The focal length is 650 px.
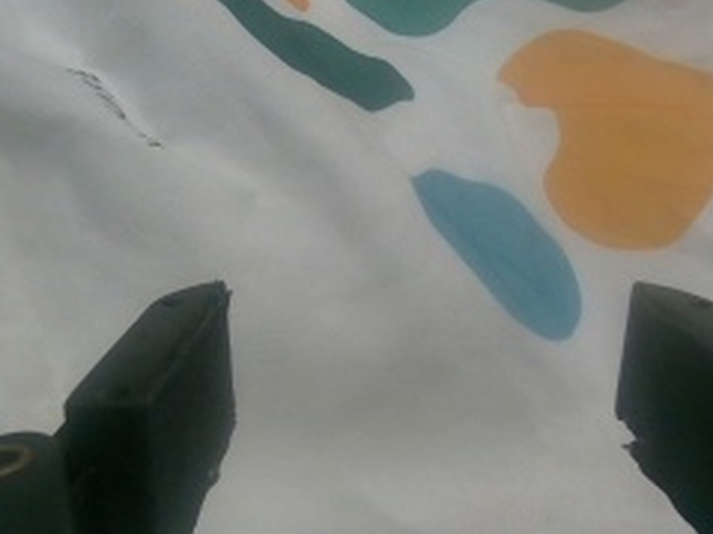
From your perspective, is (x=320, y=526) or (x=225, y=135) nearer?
(x=320, y=526)

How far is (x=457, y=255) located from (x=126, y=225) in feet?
0.287

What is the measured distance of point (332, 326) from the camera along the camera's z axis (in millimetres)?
160

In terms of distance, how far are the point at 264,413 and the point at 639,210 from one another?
0.153 meters

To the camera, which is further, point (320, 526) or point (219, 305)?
point (320, 526)

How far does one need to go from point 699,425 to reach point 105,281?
0.137m

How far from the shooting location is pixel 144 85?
0.643 feet

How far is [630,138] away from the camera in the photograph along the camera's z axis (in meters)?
0.247

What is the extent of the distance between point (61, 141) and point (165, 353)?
0.407 feet

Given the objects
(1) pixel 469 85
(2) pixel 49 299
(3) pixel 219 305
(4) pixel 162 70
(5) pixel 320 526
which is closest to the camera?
(3) pixel 219 305

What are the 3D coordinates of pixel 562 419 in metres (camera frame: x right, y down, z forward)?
(0.055, 0.040, 0.169)

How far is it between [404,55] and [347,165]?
0.133m

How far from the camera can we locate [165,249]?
164 millimetres

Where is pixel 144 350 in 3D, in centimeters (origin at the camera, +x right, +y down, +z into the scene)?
(-2.5, 1.0, 7.6)

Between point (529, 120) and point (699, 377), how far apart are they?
0.197m

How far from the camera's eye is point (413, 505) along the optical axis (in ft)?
0.482

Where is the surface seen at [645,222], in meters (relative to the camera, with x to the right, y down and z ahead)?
(0.101, -0.015, 0.224)

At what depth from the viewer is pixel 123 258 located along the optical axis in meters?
0.166

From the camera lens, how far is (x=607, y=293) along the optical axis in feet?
0.682

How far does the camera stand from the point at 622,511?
148 millimetres

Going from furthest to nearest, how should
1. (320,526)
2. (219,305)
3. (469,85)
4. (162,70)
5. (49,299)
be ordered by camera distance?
(469,85)
(162,70)
(49,299)
(320,526)
(219,305)

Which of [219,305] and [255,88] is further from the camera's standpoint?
[255,88]

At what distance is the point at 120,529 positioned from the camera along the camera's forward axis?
0.068 metres
